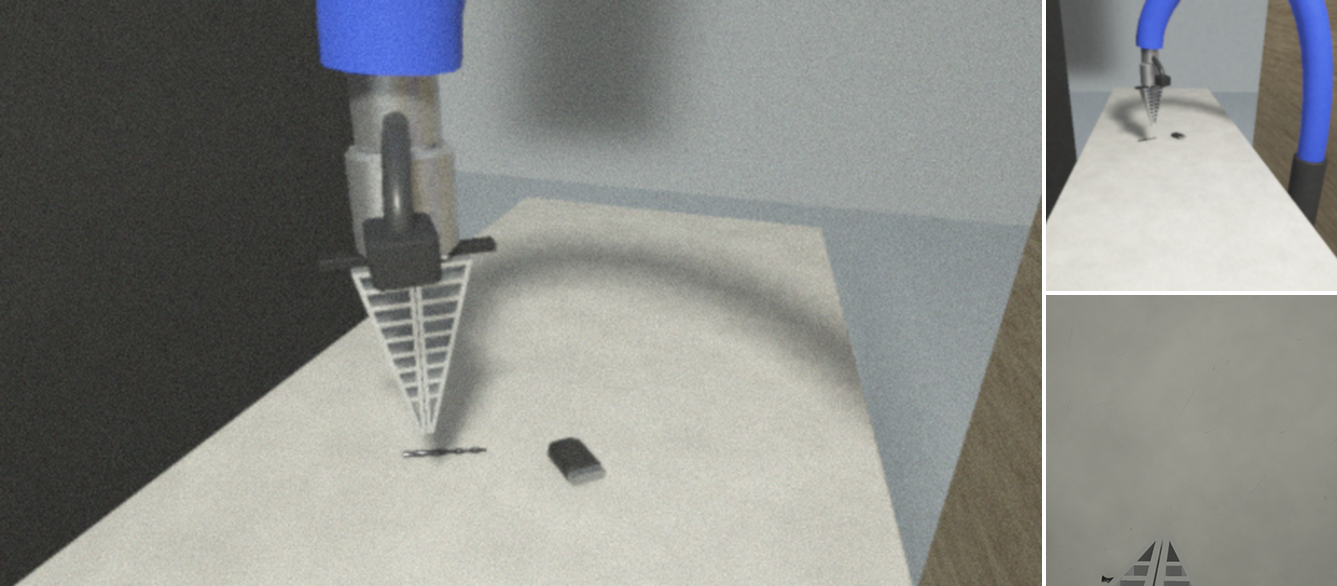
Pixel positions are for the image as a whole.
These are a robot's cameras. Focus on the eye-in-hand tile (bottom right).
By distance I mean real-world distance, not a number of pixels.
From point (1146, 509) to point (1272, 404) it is 115 millimetres.
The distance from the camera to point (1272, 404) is 195 millimetres.
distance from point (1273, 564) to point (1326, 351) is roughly 150 millimetres
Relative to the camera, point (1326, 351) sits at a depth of 190 millimetres.
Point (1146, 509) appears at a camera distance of 207 millimetres.
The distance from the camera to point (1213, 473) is 202 millimetres.
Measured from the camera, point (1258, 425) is 197 millimetres away.
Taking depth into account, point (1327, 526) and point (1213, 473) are 88 millimetres apart.
